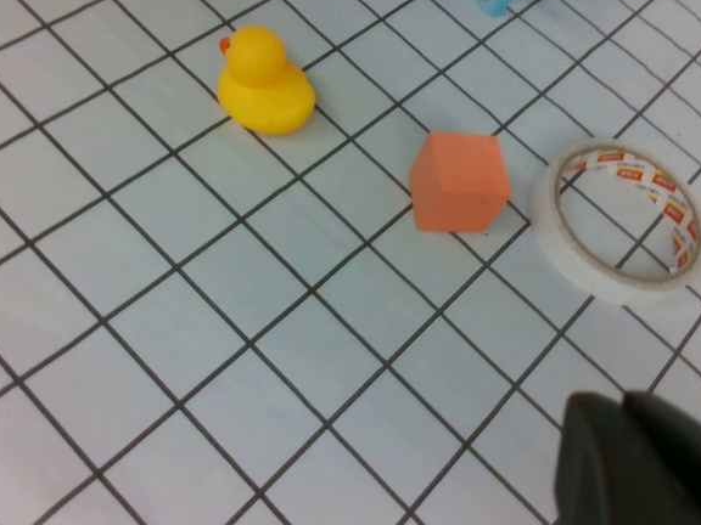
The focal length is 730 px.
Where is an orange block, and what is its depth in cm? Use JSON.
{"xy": [459, 179], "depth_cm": 35.2}
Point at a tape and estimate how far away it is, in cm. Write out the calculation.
Location: (596, 276)
Endpoints: (574, 147), (661, 298)
Span in pixels = sqrt((661 - 574)^2 + (298 - 147)^2) = 174 px
Actual span ≈ 9.1 cm
Distance from the camera = focal length * actual span / span in pixels = 730 * 9.1 / 174 = 38.2 cm
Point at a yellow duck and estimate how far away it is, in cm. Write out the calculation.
Location: (264, 90)
Endpoints: (227, 38), (290, 130)
Span in pixels = sqrt((290 - 227)^2 + (130 - 38)^2) = 112 px
Actual span ≈ 5.5 cm
Distance from the camera = focal length * actual span / span in pixels = 730 * 5.5 / 112 = 35.8 cm
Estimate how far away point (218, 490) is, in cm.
29.3
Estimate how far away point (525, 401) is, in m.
0.34
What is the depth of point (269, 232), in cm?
35.7
